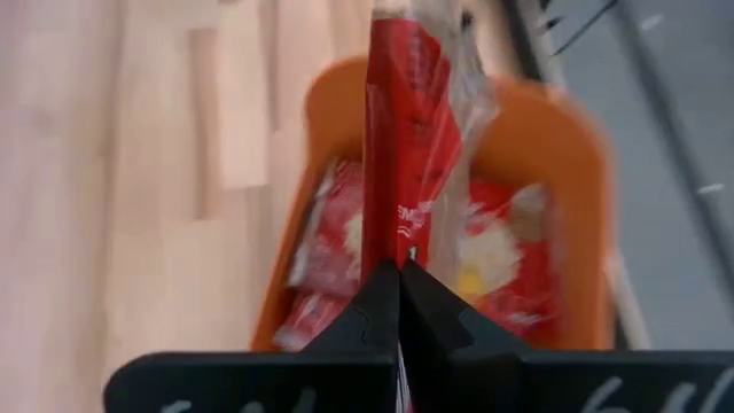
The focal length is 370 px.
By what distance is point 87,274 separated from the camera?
30.0 centimetres

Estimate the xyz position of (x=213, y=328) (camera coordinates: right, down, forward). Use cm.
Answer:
(-12.0, 9.6, 29.4)

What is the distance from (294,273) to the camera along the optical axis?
254 mm

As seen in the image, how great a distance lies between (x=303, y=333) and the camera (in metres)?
0.243

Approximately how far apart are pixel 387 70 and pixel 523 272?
0.653 feet

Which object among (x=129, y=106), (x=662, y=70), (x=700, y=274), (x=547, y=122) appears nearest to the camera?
(x=547, y=122)

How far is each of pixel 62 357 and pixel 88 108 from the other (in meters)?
0.220

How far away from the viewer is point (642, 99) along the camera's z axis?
4.703 ft

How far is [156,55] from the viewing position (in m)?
0.370

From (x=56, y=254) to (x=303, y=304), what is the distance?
8.72 inches

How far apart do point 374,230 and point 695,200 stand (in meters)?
1.690

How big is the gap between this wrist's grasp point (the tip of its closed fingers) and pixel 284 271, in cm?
15.6

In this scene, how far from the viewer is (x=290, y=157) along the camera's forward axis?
34.4 centimetres

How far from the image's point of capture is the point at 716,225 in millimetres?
1280

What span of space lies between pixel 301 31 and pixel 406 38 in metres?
0.336

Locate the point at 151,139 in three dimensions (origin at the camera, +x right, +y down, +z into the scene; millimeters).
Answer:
(-197, -63, 341)

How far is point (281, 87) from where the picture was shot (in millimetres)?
367

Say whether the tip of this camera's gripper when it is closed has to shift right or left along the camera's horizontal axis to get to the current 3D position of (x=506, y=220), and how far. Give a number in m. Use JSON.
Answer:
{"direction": "right", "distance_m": 0.091}

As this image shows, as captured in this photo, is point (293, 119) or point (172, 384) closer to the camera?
point (172, 384)

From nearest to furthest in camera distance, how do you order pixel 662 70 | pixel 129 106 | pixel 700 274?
pixel 129 106, pixel 700 274, pixel 662 70

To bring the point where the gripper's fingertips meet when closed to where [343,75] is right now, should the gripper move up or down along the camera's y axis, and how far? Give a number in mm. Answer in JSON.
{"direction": "up", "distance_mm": 111}

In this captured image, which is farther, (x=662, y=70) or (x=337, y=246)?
(x=662, y=70)

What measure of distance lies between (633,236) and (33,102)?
154.7 centimetres

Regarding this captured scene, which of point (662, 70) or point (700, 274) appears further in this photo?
point (662, 70)

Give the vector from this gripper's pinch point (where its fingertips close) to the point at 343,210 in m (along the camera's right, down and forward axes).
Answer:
(-0.026, -0.016, 0.165)

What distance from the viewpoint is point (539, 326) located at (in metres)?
0.237

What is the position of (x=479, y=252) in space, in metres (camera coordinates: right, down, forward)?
(0.078, 0.031, 0.253)
